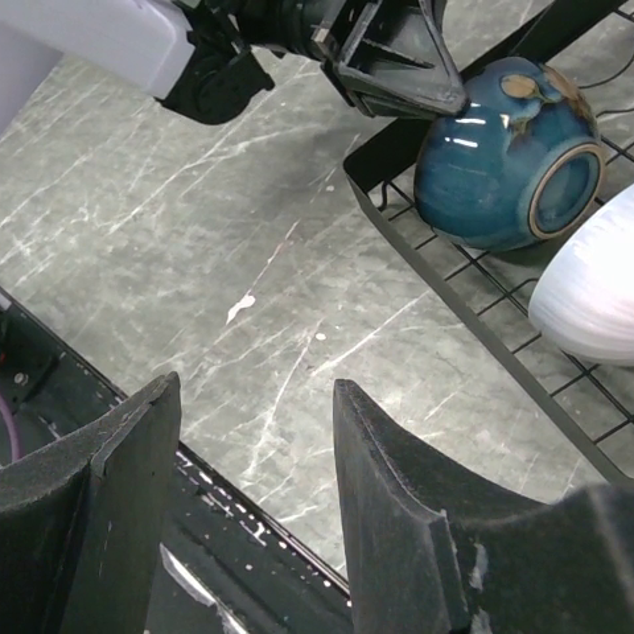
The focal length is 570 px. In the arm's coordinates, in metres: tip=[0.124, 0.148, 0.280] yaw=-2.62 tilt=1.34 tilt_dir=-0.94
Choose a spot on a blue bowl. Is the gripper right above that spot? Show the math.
Blue bowl: at (498, 152)
Where the gripper would land: (444, 506)
Gap right in the image: about 0.073 m
Gap up in the image: about 0.174 m
Image right, in the arm's axes = (cos(yaw), sin(yaw)) = (cos(-2.62), sin(-2.62)) = (-0.867, -0.498)
Image up, in the arm's axes = (-sin(yaw), cos(yaw)) = (0.498, -0.867)
Move = gap right * image right + gap up * image up = 0.073 * (-0.867, -0.498) + 0.174 * (0.498, -0.867) = (0.023, -0.187) m
Goal = tip + move = (0.124, 0.148) + (0.023, -0.187) = (0.147, -0.039) m
Distance to move = sqrt(0.023^2 + (-0.187)^2) = 0.188 m
Lined up (within 0.02 m)? 0.188 >= 0.02, so no
